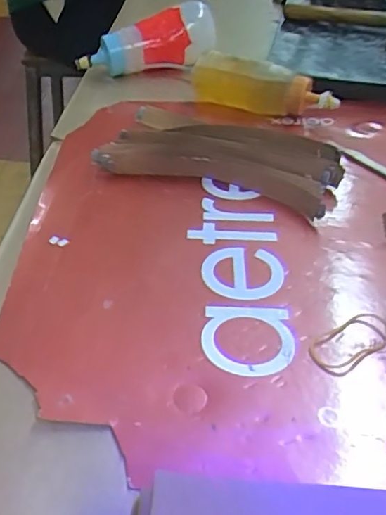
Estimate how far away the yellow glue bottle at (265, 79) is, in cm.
54.3
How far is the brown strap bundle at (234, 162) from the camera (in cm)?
46.0
